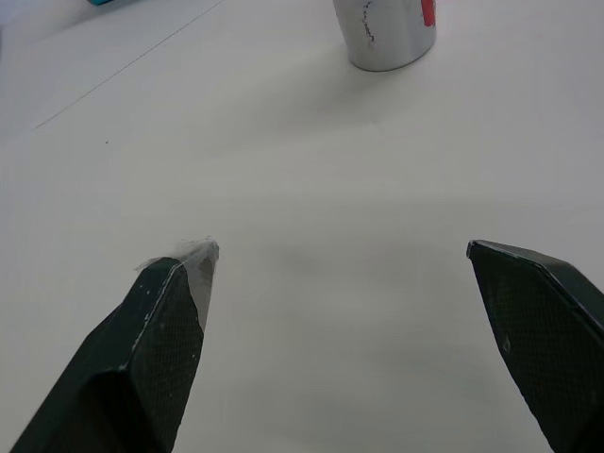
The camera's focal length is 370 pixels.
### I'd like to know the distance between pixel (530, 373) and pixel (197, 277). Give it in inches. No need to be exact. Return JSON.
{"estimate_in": 3}

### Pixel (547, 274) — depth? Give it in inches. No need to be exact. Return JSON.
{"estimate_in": 3}

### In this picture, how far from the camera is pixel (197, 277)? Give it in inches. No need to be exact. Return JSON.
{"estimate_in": 3}

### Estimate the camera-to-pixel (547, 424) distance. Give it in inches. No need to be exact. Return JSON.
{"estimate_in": 3}

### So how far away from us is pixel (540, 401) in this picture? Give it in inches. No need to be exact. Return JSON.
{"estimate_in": 3}

